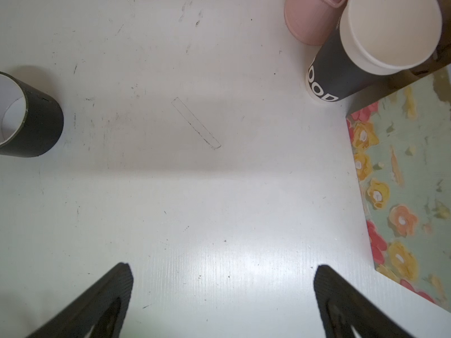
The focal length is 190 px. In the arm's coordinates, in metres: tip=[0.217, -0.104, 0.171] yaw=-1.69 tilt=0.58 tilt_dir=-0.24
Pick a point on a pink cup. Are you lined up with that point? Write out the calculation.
Pink cup: pixel (311, 17)
Going straight down, the gripper lands at: (212, 222)
Gap right in the image: about 0.125 m
Gap up in the image: about 0.248 m
Image right, in the arm's axes = (cos(yaw), sin(yaw)) = (cos(-1.69), sin(-1.69)) = (-0.119, -0.993)
Image up, in the arm's axes = (-sin(yaw), cos(yaw)) = (0.993, -0.119)
Move = gap right * image right + gap up * image up = 0.125 * (-0.119, -0.993) + 0.248 * (0.993, -0.119) = (0.231, -0.154) m
Target = tip + move = (0.217, -0.104) + (0.231, -0.154) = (0.448, -0.258) m
Length of the move = sqrt(0.231^2 + (-0.154)^2) = 0.278 m
Lined up (within 0.02 m)? 0.278 >= 0.02, so no
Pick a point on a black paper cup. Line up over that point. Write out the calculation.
Black paper cup: pixel (7, 117)
Going straight down, the gripper lands at: (212, 222)
Gap right in the image: about -0.277 m
Gap up in the image: about 0.133 m
Image right, in the arm's axes = (cos(yaw), sin(yaw)) = (cos(-1.69), sin(-1.69)) = (-0.119, -0.993)
Image up, in the arm's axes = (-sin(yaw), cos(yaw)) = (0.993, -0.119)
Move = gap right * image right + gap up * image up = -0.277 * (-0.119, -0.993) + 0.133 * (0.993, -0.119) = (0.165, 0.259) m
Target = tip + move = (0.217, -0.104) + (0.165, 0.259) = (0.382, 0.155) m
Length of the move = sqrt(0.165^2 + 0.259^2) = 0.307 m
Lined up before moving (within 0.02 m)? 0.307 >= 0.02, so no
